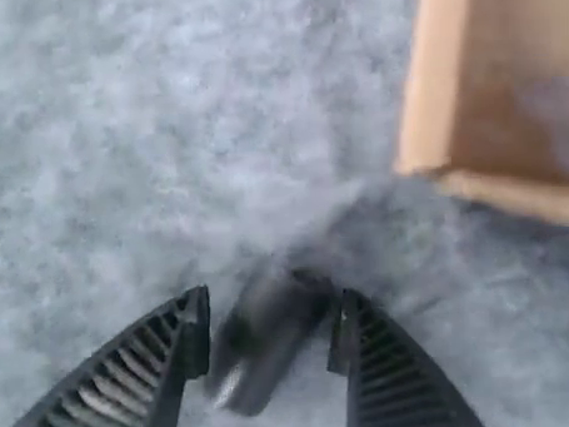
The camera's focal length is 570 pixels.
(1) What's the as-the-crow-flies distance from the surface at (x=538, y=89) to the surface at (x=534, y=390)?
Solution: I'd say 2.8 in.
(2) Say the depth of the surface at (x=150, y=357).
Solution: 4.2 in.
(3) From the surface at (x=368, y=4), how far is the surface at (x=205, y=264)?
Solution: Around 3.1 in.
